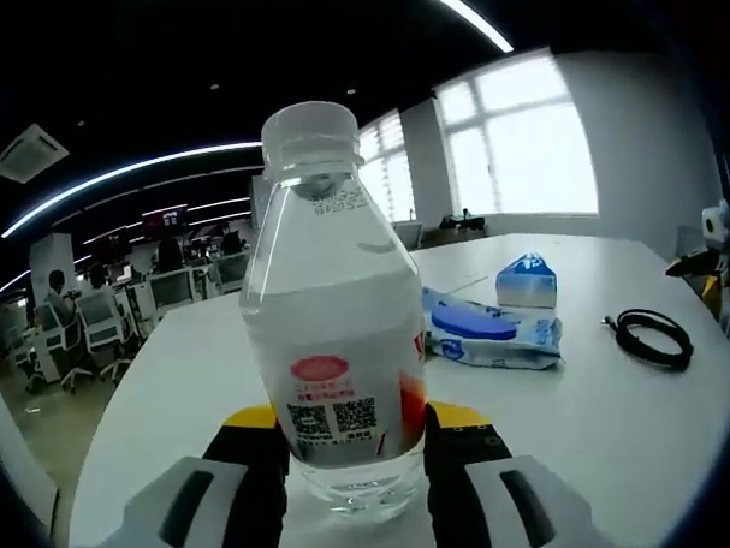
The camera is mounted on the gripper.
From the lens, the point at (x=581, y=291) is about 341 millimeters away.
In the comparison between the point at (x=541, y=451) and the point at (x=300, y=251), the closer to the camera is the point at (x=300, y=251).
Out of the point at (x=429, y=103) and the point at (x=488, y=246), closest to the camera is the point at (x=488, y=246).
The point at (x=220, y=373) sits 261 millimeters from the camera.
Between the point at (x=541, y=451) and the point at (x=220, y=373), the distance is 331 millimeters.
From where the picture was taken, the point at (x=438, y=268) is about 720 millimeters away.
